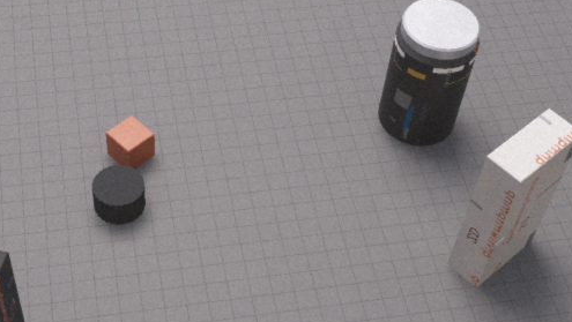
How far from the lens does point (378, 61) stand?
1.207 metres

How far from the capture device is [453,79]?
104.4 centimetres

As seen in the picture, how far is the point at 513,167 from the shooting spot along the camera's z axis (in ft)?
2.925

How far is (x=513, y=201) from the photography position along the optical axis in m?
0.905

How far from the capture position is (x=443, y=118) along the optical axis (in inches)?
42.93

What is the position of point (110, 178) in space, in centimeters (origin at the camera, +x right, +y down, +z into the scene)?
(-17.7, 1.7, 102.3)

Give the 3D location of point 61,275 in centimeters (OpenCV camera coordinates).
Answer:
(-21.7, 11.1, 98.3)

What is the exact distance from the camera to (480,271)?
993 mm

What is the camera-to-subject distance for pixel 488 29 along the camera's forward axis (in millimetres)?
1258

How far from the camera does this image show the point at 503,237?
0.960 meters

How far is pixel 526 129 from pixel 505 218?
0.270ft

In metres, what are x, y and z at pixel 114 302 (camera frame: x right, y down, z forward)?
(-0.163, 0.136, 0.968)

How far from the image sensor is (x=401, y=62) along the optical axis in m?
1.049
